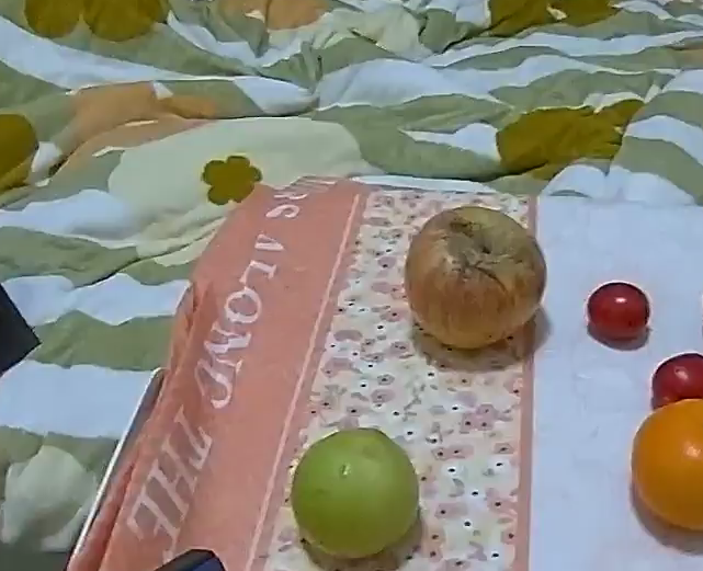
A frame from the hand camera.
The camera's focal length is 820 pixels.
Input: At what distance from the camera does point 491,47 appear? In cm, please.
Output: It's about 119.5 cm away.
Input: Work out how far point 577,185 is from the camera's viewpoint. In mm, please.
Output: Roughly 803 mm from the viewpoint.
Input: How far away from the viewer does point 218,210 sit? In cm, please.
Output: 89.1 cm.
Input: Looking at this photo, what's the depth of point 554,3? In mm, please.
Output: It's 1372 mm away.
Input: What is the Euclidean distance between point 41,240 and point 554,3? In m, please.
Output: It's about 0.961 m.
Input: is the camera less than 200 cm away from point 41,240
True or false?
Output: true
